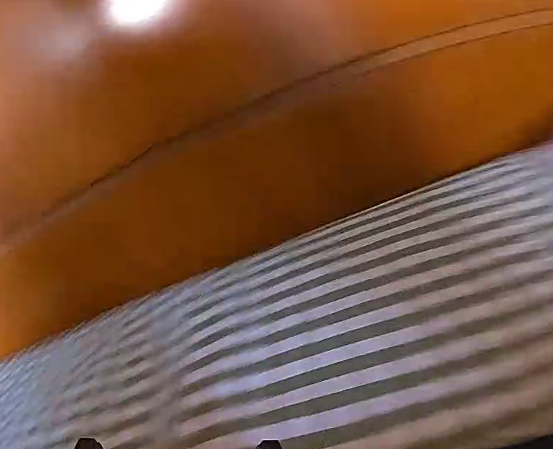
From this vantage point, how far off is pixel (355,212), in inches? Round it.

around 21 in

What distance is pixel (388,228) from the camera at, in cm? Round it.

around 44 cm

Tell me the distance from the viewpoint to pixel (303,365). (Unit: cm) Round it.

around 31 cm

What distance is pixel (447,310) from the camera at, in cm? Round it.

around 31 cm

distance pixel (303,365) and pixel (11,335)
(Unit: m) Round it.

around 0.48 m

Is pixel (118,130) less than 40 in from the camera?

yep

